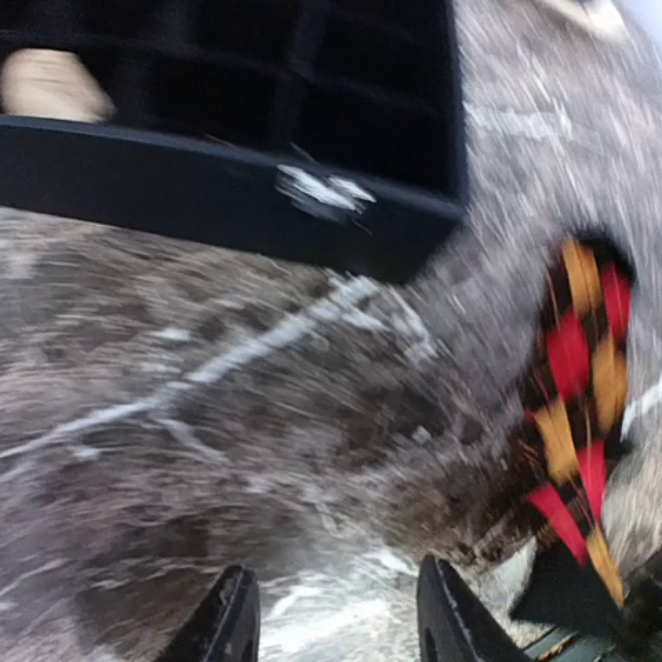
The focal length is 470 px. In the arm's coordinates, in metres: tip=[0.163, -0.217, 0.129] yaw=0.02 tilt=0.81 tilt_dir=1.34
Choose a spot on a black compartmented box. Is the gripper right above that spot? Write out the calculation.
Black compartmented box: pixel (288, 130)
Spot straight below the gripper: (269, 539)
Error right in the image ≈ 0.001 m
Error up in the image ≈ 0.214 m
Image right, in the arm's axes = (cos(yaw), sin(yaw)) = (cos(0.02), sin(0.02)) = (1.000, 0.020)
Image up, in the arm's axes = (-sin(yaw), cos(yaw)) = (-0.020, 1.000)
Move = error right × image right + error up × image up = 0.001 × (1.000, 0.020) + 0.214 × (-0.020, 1.000) = (-0.003, 0.214) m
New position = tip + move = (0.163, -0.217) + (-0.003, 0.214) = (0.160, -0.003) m
Length of the move = √((-0.003)² + 0.214²) = 0.214 m
Lined up (within 0.02 m)? 0.214 ≥ 0.02, so no
